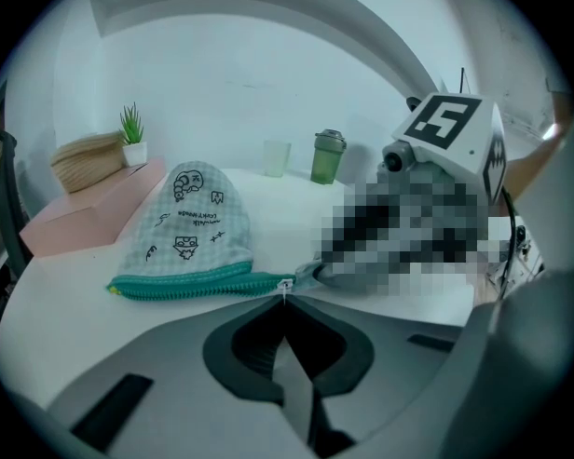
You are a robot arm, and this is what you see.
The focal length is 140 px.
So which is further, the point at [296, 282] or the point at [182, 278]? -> The point at [296, 282].
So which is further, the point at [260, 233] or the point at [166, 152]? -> The point at [166, 152].
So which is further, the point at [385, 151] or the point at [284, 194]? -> The point at [284, 194].
